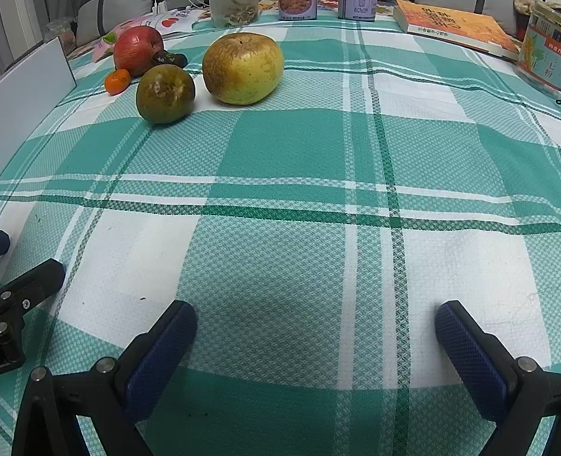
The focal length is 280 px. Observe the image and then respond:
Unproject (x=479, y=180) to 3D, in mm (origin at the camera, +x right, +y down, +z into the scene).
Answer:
(122, -29, 141)

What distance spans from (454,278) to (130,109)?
29.0 centimetres

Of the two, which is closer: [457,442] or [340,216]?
[457,442]

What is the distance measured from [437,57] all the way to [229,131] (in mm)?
271

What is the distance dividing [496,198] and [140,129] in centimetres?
26.5

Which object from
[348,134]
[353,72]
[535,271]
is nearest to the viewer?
[535,271]

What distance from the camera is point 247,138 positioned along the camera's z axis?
17.9 cm

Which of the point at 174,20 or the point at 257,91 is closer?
the point at 257,91

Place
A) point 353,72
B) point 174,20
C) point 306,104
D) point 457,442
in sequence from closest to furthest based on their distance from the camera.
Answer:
1. point 457,442
2. point 306,104
3. point 353,72
4. point 174,20

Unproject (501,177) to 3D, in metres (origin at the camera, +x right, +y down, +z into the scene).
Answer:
(0.141, -0.032, 0.140)

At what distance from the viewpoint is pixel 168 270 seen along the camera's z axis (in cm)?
12.8

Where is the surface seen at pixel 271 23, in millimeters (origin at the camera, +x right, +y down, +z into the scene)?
(-25, -318, 360)

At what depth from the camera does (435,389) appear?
3.31 inches

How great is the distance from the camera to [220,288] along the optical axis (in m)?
0.120

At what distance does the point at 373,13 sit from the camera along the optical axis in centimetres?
34.4

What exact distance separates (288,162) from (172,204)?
7.1 cm

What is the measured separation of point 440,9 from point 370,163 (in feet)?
1.537

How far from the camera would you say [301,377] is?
0.096 metres

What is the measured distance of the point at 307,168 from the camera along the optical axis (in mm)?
157

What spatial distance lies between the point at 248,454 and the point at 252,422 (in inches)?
0.55

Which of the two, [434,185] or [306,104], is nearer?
[434,185]

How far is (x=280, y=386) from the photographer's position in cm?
9.4

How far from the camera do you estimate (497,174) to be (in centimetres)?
14.2
